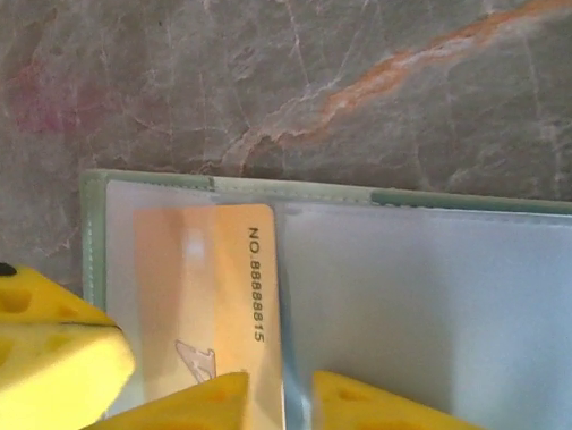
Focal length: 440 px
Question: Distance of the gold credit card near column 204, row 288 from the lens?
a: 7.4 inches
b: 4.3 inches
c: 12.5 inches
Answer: b

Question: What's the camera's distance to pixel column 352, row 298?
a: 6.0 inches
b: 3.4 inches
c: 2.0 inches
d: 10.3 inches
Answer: b

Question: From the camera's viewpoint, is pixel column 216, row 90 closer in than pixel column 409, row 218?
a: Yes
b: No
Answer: b

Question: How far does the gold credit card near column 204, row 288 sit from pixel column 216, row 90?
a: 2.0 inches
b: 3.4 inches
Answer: a

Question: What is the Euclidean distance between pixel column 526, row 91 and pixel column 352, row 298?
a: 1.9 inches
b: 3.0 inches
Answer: a

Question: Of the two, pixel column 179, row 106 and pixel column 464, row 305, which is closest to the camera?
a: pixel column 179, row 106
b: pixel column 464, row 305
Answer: b

